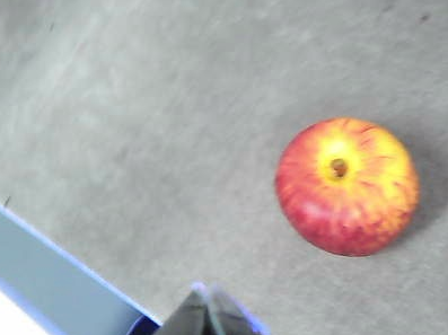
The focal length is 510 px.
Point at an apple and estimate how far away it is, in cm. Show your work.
Position in the image: (348, 182)
Edge pixels: (297, 135), (397, 235)
Size in pixels = sqrt((397 - 297)^2 + (235 - 135)^2) = 141 px
Actual size: about 7.2 cm
Distance from the camera = focal length * actual size / size in pixels = 510 * 7.2 / 141 = 26.0 cm
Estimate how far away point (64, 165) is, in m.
0.400
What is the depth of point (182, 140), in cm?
36.8
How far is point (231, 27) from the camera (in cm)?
38.0
